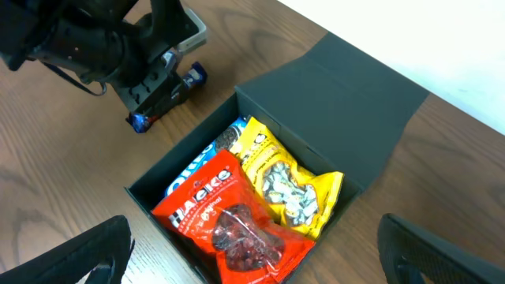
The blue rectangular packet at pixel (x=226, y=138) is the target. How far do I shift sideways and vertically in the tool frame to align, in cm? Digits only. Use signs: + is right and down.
[-3.3, 6.9]
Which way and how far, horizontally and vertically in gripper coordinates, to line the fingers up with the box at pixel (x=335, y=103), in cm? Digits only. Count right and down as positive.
[12.2, 3.4]
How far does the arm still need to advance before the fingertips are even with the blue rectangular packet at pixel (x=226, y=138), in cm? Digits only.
24.3
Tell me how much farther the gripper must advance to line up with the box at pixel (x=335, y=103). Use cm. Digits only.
29.0
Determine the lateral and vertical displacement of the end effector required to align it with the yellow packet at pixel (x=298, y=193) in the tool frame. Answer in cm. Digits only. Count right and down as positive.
[5.7, 11.3]
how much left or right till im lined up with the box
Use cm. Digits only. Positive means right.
12.2
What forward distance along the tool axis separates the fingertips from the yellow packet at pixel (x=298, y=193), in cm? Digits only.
18.0
